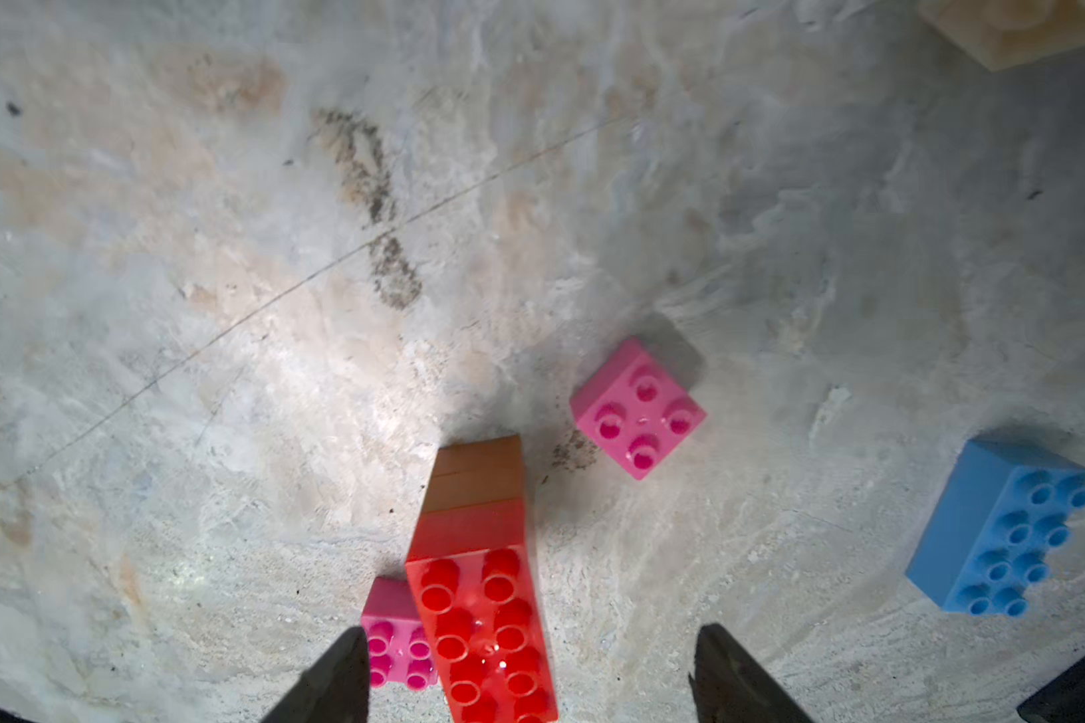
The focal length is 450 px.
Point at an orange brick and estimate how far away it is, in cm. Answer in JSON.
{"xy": [475, 472], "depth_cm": 14.8}
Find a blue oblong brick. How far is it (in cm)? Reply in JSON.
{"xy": [1002, 528], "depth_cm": 16.5}
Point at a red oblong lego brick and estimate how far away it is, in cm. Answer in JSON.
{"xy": [482, 622], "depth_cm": 12.2}
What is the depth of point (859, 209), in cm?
14.6
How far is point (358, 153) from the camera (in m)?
0.131
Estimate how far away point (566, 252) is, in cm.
14.5
